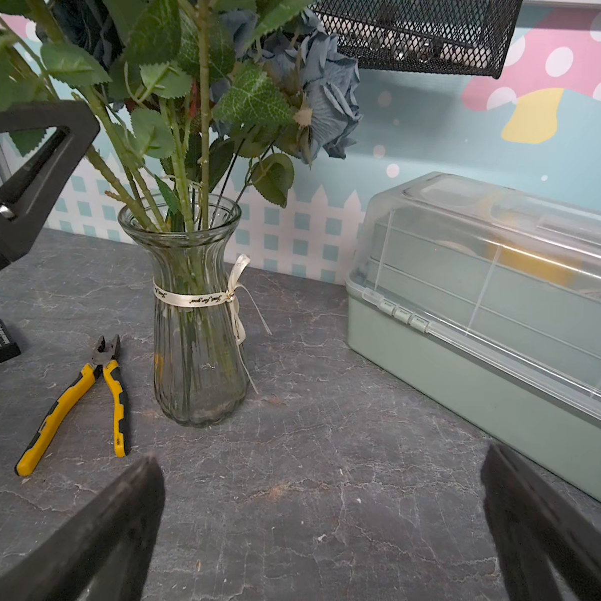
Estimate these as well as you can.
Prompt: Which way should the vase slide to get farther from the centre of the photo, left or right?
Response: left

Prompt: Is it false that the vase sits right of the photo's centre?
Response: yes

